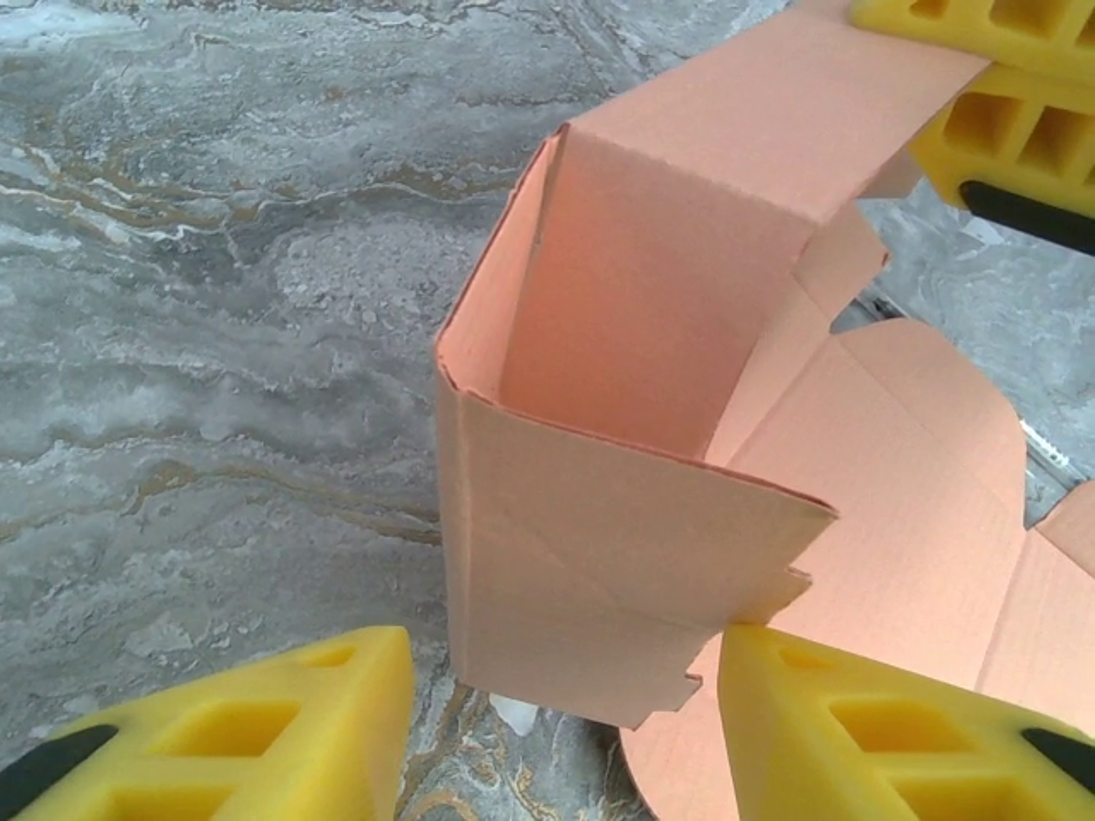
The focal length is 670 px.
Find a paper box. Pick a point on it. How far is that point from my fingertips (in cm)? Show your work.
Where the fingertips would meet: at (565, 664), depth ≈ 9.3 cm
Paper box: at (659, 426), depth ≈ 9.2 cm
Ahead = object depth - fingertip depth = 9.2 - 9.3 = -0.1 cm
Right of the fingertips ≈ 1.3 cm
Down from the fingertips ≈ -3.3 cm
Straight-line distance = sqrt(ahead^2 + right^2 + down^2) = sqrt((-0.1)^2 + 1.3^2 + (-3.3)^2) = 3.5 cm
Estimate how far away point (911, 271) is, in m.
0.316
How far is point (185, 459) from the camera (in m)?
0.148
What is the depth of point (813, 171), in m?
0.081
